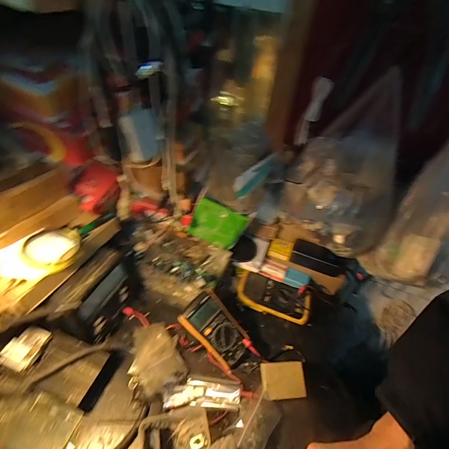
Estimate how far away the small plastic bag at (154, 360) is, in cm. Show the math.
Opposite edges: (137, 328), (167, 384)
Physical size: about 13.5 cm
Size in the image = sqrt((167 - 137)^2 + (384 - 328)^2) = 64 px
Focal length: about 270 px
Distance from the camera = focal length * physical size / size in the image = 270 * 13.5 / 64 = 57.0 cm
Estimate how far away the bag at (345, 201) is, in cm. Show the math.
Opposite edges: (349, 134), (349, 257)
Physical size: about 25.4 cm
Size in the image = 257 - 134 = 123 px
Distance from the camera = focal length * physical size / size in the image = 270 * 25.4 / 123 = 55.8 cm
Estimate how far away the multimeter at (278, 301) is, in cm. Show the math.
Opposite edges: (236, 286), (310, 310)
Physical size: about 20.7 cm
Size in the image = sqrt((310 - 236)^2 + (310 - 286)^2) = 78 px
Distance from the camera = focal length * physical size / size in the image = 270 * 20.7 / 78 = 71.7 cm
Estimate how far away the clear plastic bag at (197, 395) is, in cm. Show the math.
Opposite edges: (162, 391), (241, 392)
Physical size: about 16.2 cm
Size in the image = sqrt((241 - 162)^2 + (392 - 391)^2) = 79 px
Distance from the camera = focal length * physical size / size in the image = 270 * 16.2 / 79 = 55.4 cm
